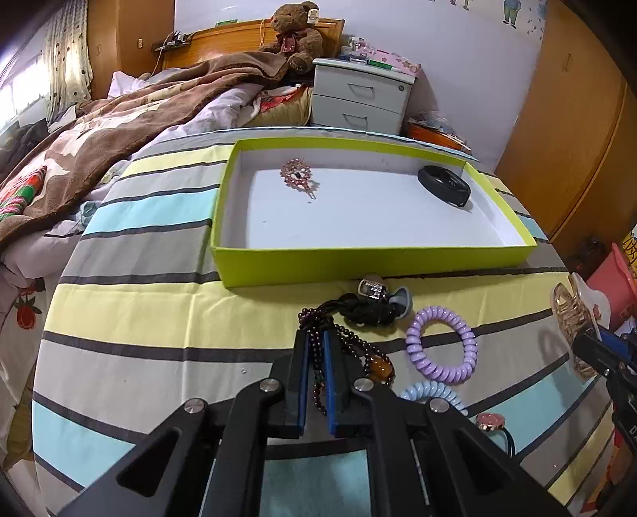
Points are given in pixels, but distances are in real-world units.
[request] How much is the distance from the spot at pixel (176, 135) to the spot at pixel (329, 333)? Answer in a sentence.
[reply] The spot at pixel (329, 333) lies at a distance from the spot at pixel (176, 135) of about 53.7 cm.
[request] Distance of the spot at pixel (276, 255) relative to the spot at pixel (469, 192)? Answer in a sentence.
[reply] From the spot at pixel (469, 192) to the spot at pixel (276, 255) it is 23.7 cm.
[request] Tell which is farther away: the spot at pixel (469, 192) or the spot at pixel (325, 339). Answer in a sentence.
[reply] Of the spot at pixel (469, 192) and the spot at pixel (325, 339), the one sitting further away is the spot at pixel (469, 192).
